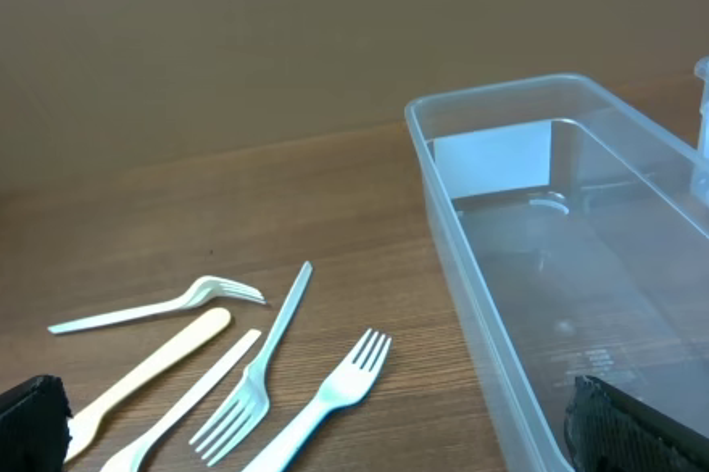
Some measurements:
### How far to the side of the end effector does the white handle located at [207, 327] lie (centimeters)? No need to be exact.
Left by 8 cm

### fingertips to the white handle located at [207, 327], forward component along the gripper's axis only (centimeters)? No need to be exact.
22 cm

